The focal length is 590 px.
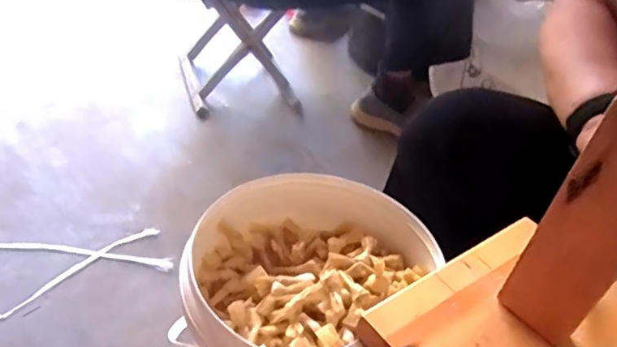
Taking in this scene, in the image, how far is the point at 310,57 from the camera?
5.774ft

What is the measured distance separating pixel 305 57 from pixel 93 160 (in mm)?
725

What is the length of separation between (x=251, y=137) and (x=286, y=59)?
396 mm

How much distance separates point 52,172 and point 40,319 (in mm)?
378

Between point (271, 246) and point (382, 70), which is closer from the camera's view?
point (271, 246)

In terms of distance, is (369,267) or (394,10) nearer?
(369,267)

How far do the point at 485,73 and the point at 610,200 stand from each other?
1063 mm

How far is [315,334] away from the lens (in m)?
0.64

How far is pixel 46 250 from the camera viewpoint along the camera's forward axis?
3.505 ft

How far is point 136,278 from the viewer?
1.04 m

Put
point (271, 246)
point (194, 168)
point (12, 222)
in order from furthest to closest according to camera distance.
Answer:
1. point (194, 168)
2. point (12, 222)
3. point (271, 246)

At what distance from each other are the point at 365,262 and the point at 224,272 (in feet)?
0.58

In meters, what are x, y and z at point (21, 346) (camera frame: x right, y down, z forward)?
(-0.468, 0.281, 0.910)

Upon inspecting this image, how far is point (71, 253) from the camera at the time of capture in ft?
3.50

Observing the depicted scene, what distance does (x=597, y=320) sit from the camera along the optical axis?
0.48m

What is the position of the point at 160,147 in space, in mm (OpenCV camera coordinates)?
(-338, -58, 1340)

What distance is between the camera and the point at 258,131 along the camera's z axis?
1430 millimetres

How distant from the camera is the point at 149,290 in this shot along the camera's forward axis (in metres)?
1.02

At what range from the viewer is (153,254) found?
1142 millimetres

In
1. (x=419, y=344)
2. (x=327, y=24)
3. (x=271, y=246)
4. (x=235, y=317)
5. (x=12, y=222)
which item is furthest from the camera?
(x=327, y=24)

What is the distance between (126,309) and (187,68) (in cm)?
81.6

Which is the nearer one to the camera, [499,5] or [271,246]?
[271,246]

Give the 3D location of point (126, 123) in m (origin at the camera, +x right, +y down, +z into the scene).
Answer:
(-0.435, -0.118, 1.397)
